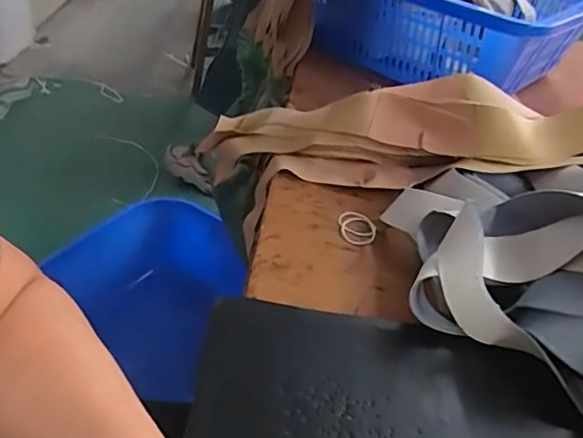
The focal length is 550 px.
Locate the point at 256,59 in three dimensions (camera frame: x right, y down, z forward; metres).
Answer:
(-0.068, -0.304, 1.058)

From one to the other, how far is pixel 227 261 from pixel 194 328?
17.7 centimetres

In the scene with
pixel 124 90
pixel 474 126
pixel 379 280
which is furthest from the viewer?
pixel 124 90

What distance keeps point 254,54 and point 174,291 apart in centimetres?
60.5

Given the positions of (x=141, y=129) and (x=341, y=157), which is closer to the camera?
(x=341, y=157)

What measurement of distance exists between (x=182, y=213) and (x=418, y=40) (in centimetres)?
78.1

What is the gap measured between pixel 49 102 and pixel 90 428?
1882 millimetres

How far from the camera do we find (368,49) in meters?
0.890

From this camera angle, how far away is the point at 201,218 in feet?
4.515

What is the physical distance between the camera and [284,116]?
0.717 metres

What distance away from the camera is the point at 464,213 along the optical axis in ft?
1.702

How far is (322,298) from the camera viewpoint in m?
0.516

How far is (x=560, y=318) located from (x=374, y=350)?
0.475ft

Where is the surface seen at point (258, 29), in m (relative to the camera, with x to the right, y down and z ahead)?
(-0.055, -0.320, 0.937)

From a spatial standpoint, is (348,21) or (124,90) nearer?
(348,21)

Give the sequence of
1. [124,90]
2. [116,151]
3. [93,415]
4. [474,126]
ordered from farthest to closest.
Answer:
[124,90]
[116,151]
[474,126]
[93,415]

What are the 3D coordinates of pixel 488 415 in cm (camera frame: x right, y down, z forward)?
(14.9, 14.9, 41.9)

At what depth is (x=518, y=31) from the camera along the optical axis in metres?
0.670

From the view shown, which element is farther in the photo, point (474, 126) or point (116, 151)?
point (116, 151)

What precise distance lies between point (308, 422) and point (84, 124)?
174.2 cm

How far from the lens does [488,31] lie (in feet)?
2.281

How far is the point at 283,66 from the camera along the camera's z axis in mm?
906

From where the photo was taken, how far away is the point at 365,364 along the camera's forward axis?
440 mm
